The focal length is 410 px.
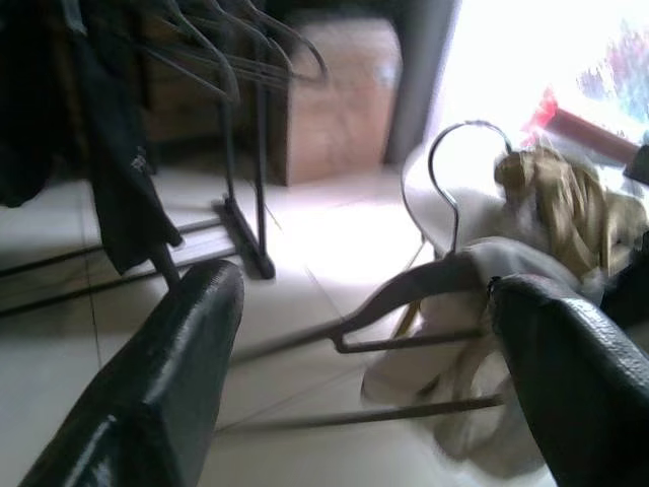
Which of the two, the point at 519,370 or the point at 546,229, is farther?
the point at 546,229

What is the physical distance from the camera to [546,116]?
116.2 cm

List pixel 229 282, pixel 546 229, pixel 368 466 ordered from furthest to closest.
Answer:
pixel 368 466
pixel 546 229
pixel 229 282

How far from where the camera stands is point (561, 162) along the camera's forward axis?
685 mm

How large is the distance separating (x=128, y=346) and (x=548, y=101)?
1.391 metres

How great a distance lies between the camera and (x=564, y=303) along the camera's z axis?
0.251 ft

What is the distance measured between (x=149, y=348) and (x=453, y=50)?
4.761ft

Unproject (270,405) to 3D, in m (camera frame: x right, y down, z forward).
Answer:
(-0.116, 0.339, 0.872)

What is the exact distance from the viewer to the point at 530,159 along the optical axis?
2.225ft

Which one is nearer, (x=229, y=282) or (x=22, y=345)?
(x=229, y=282)

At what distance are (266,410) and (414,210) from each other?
0.514 metres

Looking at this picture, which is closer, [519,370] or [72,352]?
[519,370]

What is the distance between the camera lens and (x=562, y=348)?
0.240ft

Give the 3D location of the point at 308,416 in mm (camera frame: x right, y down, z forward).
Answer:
(-34, 359, 861)

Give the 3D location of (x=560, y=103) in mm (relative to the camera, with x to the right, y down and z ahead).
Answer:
(669, -401, 1157)

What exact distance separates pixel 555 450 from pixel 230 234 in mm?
1194

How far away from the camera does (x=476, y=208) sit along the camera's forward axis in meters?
0.730

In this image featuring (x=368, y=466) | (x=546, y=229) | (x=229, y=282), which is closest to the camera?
(x=229, y=282)

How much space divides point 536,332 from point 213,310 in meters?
0.064

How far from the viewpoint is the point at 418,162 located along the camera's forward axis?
825 millimetres

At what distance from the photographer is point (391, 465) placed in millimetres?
811

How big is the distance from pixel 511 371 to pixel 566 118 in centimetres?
125.3

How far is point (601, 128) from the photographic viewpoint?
41.76 inches
